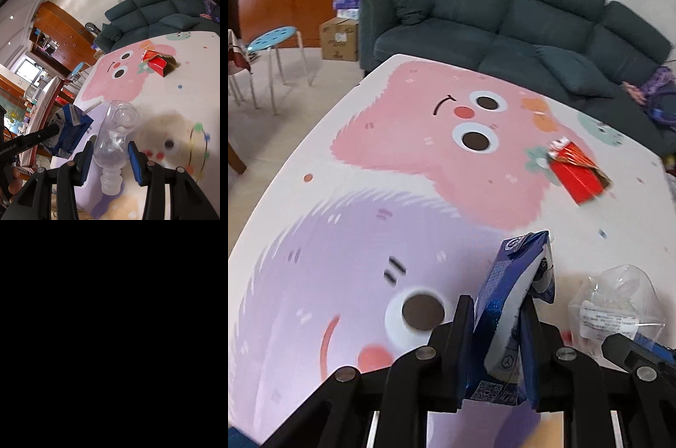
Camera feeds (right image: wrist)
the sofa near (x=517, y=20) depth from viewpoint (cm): 132.2
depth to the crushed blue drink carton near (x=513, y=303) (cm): 10.4
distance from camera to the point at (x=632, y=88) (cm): 128.9
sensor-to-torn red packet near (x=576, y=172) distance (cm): 32.2
